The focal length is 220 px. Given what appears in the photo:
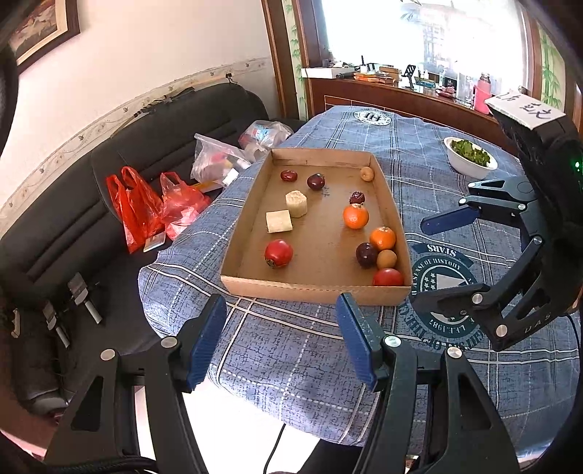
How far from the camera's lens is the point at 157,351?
0.066 m

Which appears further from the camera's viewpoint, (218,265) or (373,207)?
(373,207)

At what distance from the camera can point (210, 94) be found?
1.019 metres

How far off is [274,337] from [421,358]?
163mm

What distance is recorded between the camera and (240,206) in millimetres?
351

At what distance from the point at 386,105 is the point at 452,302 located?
3.432 ft

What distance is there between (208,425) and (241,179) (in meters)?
0.630

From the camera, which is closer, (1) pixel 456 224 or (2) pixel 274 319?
(1) pixel 456 224

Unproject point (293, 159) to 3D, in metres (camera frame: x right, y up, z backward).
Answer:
(0.025, 0.157, -0.425)

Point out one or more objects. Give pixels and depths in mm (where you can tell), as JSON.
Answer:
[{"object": "wooden sideboard", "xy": [383, 94], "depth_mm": 792}, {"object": "black sofa", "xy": [73, 204]}, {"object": "shallow cardboard tray", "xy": [241, 240], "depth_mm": 284}]

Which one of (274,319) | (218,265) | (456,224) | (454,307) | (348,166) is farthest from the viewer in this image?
(348,166)

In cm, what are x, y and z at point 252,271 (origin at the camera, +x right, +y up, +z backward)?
(-3.4, -3.9, -27.0)

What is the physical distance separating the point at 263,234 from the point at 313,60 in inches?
49.41

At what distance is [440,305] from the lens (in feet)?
0.358

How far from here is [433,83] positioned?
129.7 cm

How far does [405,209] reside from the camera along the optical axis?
12.64 inches

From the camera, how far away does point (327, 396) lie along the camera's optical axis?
0.162 meters

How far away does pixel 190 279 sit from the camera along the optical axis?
0.250 meters
